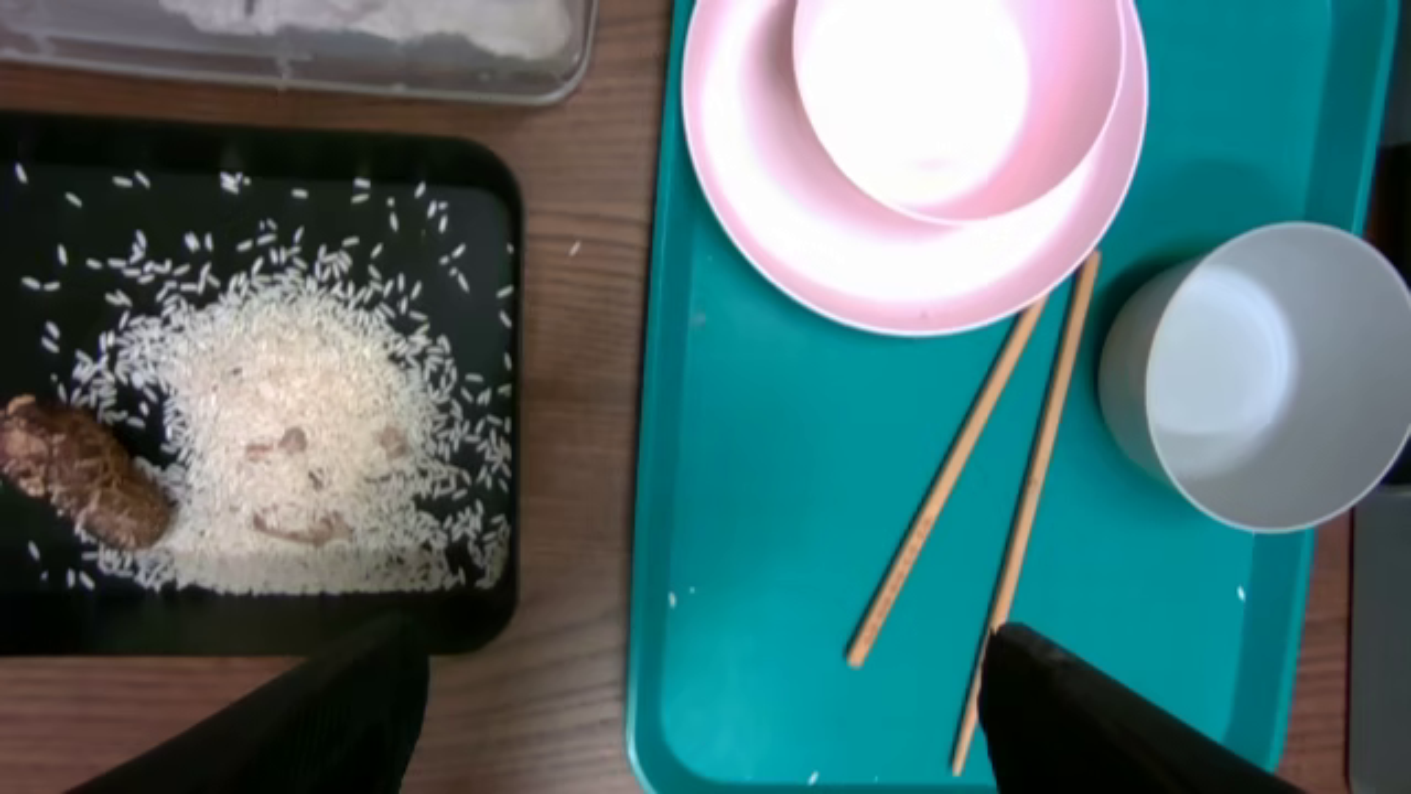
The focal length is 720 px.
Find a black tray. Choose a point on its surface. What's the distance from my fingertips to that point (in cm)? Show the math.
Where the fingertips would meet: pixel (700, 652), depth ~ 9.5 cm
Black tray: pixel (477, 199), depth ~ 28.3 cm
Forward = object depth - fingertip depth = 28.3 - 9.5 = 18.8 cm
Right of the fingertips ~ -9.0 cm
Down from the fingertips ~ -11.3 cm
Distance = sqrt(forward**2 + right**2 + down**2) = sqrt(18.8**2 + (-9.0)**2 + (-11.3)**2) = 23.7 cm
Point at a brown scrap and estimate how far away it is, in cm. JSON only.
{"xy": [80, 468], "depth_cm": 25.3}
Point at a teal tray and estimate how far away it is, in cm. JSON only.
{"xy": [750, 550], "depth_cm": 30.9}
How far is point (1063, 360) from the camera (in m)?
0.310
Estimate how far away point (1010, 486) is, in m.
0.318
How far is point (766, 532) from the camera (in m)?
0.309
